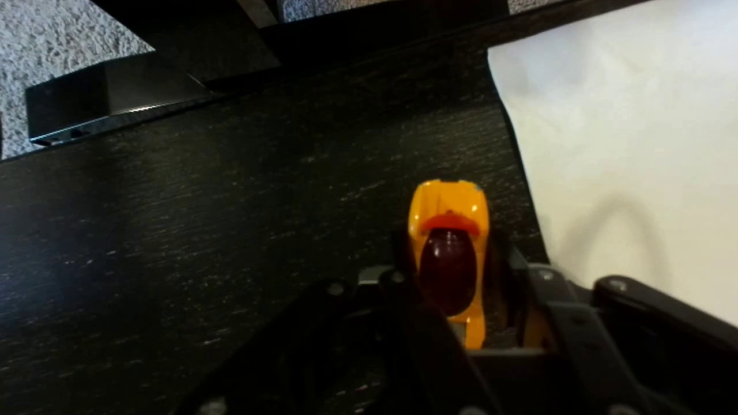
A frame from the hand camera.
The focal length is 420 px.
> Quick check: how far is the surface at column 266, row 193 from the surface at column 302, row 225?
about 2.2 cm
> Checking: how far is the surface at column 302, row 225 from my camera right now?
about 18.8 cm
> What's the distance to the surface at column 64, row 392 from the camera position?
about 19.4 cm
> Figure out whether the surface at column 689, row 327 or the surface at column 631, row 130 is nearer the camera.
the surface at column 689, row 327
